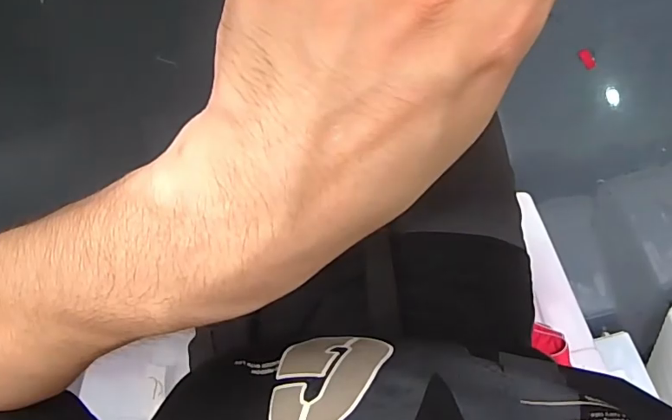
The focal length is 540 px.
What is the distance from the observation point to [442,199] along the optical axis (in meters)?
0.47

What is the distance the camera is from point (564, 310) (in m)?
1.11

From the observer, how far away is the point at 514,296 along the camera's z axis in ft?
1.53

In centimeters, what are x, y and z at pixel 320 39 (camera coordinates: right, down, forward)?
(-0.4, -3.7, 11.4)

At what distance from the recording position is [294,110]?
0.12 meters

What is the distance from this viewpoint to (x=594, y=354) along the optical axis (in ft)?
3.37

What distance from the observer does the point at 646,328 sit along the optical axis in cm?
212.1

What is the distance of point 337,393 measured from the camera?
24.0 cm

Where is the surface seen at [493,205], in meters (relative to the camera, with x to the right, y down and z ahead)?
(0.147, -0.003, 0.489)

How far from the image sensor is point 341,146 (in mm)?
125

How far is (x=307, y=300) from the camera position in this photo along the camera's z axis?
1.479ft

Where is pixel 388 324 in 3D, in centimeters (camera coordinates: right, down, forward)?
(3.8, 8.9, 40.6)
